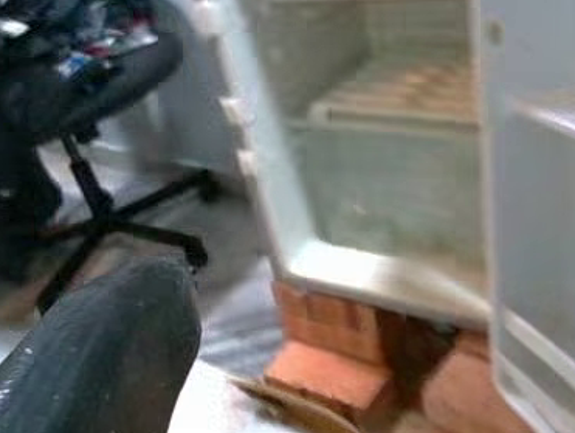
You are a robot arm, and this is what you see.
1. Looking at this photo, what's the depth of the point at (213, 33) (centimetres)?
81.2 centimetres
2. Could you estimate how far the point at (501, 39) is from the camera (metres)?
0.462 metres
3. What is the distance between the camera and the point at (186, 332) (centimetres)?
9.8 centimetres
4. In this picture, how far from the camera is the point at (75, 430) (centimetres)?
6.3 centimetres
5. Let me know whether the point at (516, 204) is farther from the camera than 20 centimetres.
Yes
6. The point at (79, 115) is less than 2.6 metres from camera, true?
Yes
